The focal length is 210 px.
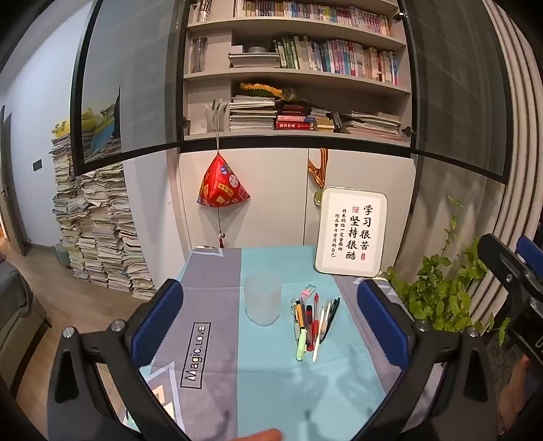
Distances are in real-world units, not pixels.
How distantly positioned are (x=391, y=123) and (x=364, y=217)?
626 mm

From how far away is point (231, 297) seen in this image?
1.558 feet

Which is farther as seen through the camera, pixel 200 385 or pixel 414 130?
pixel 414 130

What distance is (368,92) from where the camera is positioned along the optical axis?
2.753ft

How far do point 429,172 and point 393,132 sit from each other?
0.27m

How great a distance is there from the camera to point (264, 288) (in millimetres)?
401

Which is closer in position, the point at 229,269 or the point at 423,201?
the point at 229,269

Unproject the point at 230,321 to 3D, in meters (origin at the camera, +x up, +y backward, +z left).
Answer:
(-0.215, -0.406, 0.090)

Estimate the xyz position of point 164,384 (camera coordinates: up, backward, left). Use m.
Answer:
(-0.285, -0.241, 0.190)

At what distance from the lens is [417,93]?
63.4 cm

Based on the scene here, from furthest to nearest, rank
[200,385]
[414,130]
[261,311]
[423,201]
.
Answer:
[423,201], [414,130], [261,311], [200,385]

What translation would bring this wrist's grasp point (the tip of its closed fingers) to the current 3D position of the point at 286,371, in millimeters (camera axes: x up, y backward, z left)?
(-230, -166, -25)

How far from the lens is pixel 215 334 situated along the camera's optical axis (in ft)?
1.21

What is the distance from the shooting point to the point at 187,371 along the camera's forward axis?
27.8cm

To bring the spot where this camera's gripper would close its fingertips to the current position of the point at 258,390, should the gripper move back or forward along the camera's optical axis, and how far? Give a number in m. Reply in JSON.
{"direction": "forward", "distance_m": 0.129}

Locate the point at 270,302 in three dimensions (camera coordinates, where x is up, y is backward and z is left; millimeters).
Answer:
(-151, -371, 3)

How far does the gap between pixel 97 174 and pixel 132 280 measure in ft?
2.15

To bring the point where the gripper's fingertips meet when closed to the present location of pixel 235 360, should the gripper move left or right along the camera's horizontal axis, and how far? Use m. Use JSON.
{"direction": "left", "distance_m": 0.068}

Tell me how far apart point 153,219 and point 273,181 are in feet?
1.75

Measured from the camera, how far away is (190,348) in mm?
329

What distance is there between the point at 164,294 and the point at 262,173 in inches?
28.93

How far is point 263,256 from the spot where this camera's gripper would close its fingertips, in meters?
0.52

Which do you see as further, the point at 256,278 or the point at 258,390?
the point at 256,278

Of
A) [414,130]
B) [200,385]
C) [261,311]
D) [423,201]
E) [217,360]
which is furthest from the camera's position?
[423,201]

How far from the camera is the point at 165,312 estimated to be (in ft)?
0.27

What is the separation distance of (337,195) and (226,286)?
383 mm

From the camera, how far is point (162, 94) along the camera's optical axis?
57.0 centimetres
